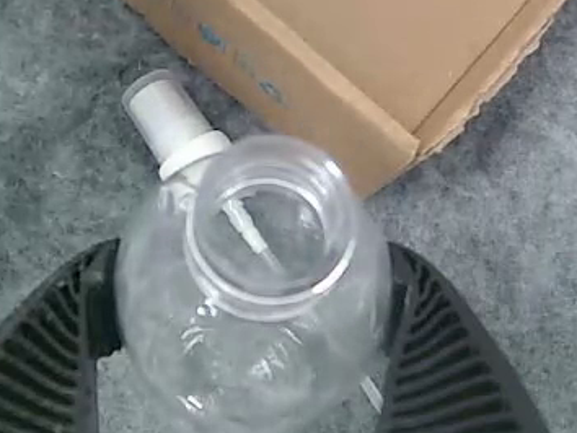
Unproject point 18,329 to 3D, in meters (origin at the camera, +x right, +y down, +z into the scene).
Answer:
(-0.038, 0.016, 0.104)

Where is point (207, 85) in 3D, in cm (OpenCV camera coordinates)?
(-2.4, -4.0, 21.9)

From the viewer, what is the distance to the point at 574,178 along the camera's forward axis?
0.771 feet

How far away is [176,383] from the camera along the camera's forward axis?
118 mm

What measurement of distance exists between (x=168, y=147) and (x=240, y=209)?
91mm

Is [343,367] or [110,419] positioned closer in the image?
[343,367]

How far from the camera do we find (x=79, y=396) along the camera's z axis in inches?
3.86

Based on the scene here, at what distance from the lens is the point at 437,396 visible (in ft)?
0.321

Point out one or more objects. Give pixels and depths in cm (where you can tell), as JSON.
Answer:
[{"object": "clear bottle", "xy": [251, 318]}, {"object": "box wall", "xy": [201, 17], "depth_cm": 18.5}]

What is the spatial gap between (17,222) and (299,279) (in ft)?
0.391

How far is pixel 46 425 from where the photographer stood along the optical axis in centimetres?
9.2

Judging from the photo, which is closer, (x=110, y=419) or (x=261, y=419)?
(x=261, y=419)

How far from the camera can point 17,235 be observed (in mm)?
203

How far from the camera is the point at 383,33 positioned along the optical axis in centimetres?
23.3

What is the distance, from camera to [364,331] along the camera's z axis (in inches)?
4.64

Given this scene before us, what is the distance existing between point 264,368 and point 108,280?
1.14 inches

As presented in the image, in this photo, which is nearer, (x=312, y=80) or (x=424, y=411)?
(x=424, y=411)

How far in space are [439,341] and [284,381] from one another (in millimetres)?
25
